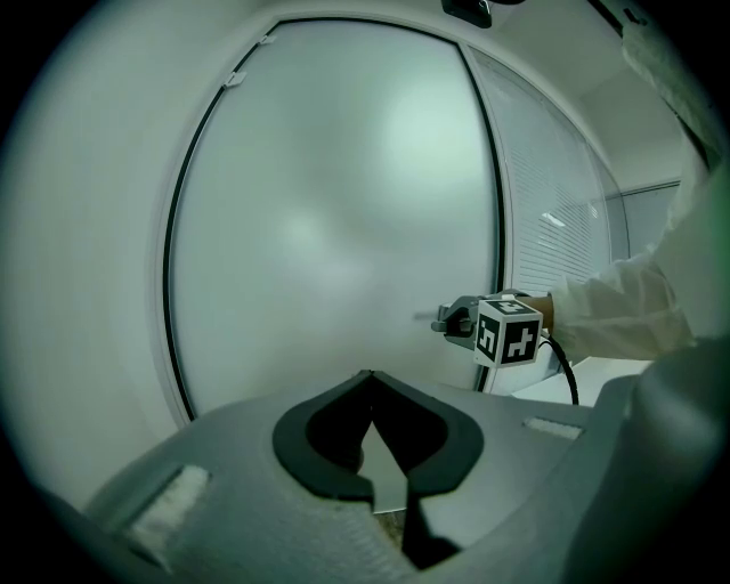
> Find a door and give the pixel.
x=331, y=205
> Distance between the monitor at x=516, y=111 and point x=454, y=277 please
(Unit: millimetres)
No monitor in view.
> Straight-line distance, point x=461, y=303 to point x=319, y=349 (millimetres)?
302
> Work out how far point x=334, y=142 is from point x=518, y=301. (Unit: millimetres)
475
